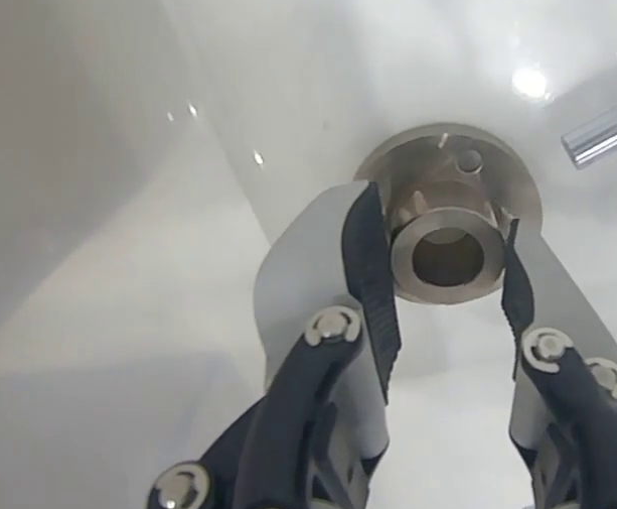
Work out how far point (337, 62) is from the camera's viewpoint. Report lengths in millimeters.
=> Estimated at 122 millimeters.
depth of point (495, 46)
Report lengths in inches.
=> 4.4 inches, roughly.
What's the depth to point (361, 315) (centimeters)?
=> Point (361, 315) sits about 10.0 centimeters away.
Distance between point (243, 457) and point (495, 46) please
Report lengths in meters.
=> Estimated: 0.106 meters.
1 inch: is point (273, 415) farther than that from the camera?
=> Yep.
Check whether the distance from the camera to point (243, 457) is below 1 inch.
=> Nope.
